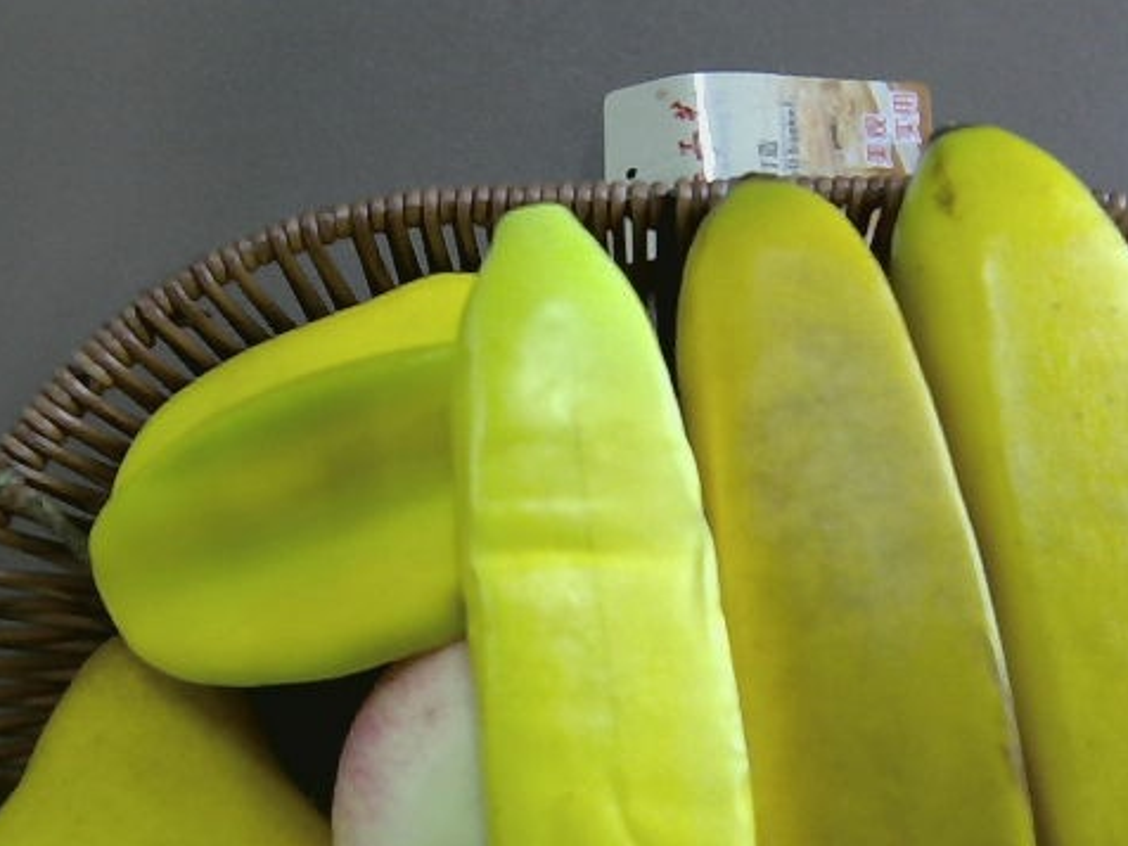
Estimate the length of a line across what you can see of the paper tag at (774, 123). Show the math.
Physical size ≈ 7.2 cm
Opposite edges: (606, 129), (930, 119)
Size in pixels = sqrt((930 - 606)^2 + (129 - 119)^2) = 324 px
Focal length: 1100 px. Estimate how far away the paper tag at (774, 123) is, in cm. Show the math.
Distance from the camera = focal length * physical size / size in pixels = 1100 * 7.2 / 324 = 24.4 cm
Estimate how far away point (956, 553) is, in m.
0.143
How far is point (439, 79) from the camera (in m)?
0.253
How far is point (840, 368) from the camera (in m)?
0.153
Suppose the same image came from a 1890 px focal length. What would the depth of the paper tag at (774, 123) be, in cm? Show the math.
Distance from the camera = focal length * physical size / size in pixels = 1890 * 7.2 / 324 = 42.0 cm
